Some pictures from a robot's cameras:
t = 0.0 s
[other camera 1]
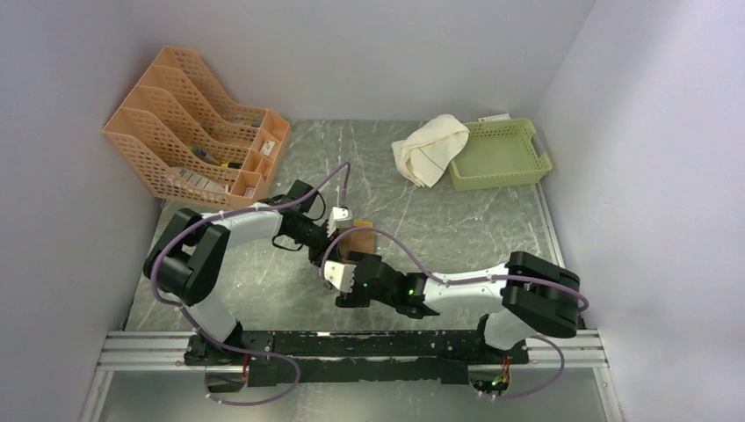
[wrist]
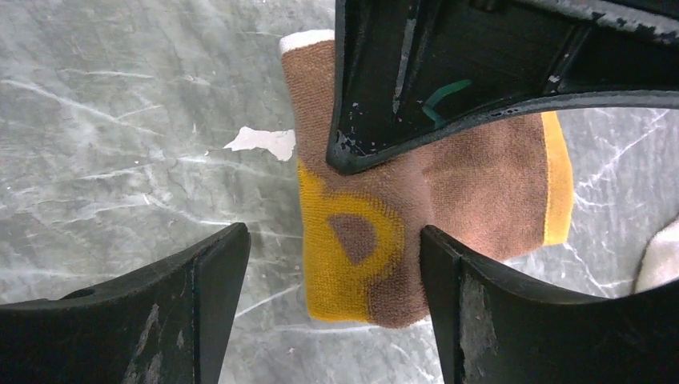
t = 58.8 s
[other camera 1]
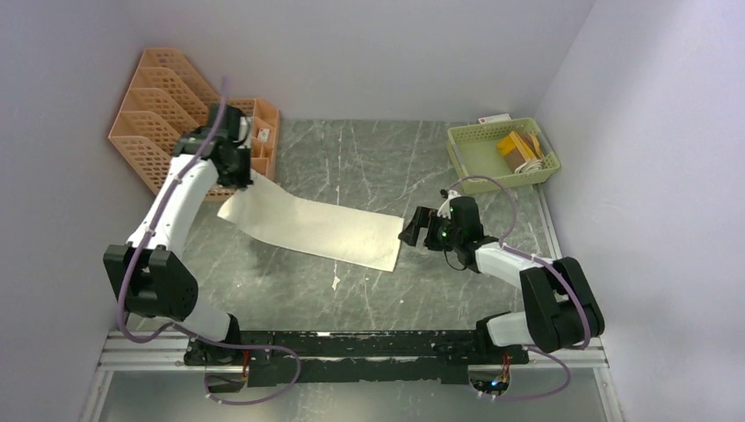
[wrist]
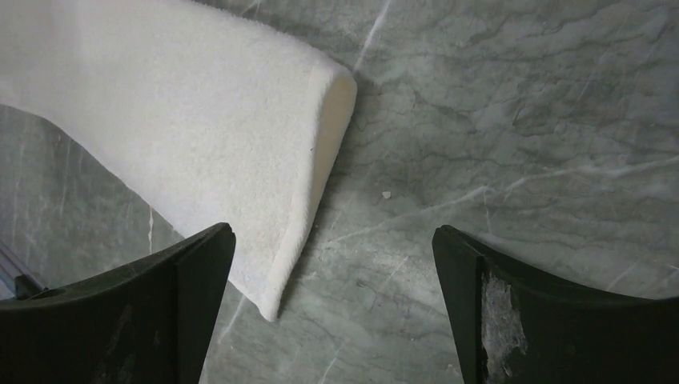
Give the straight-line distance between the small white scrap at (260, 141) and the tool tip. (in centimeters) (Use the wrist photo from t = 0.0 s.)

Approx. 6.2 centimetres

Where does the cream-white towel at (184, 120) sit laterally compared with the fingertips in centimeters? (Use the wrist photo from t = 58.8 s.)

10.7 centimetres to the left

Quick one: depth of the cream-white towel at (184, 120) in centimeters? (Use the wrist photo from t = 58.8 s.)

Approx. 24.0 centimetres

